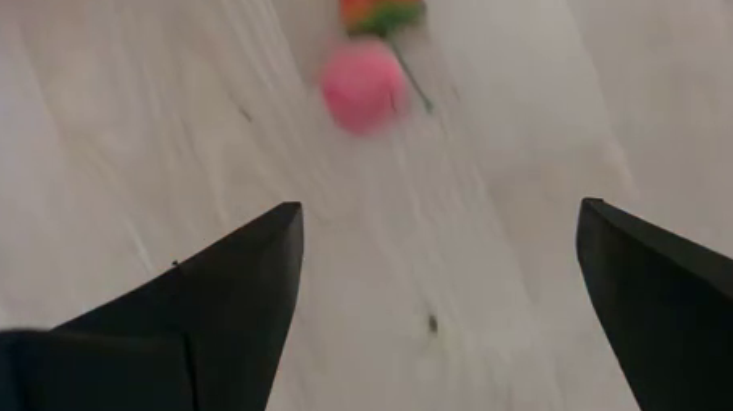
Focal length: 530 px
Whether the small pink round fruit @ (362, 74) is to the gripper's right. True or false?
false
What's the distance to the small pink round fruit @ (362, 74) from the camera position, in inches?
6.3
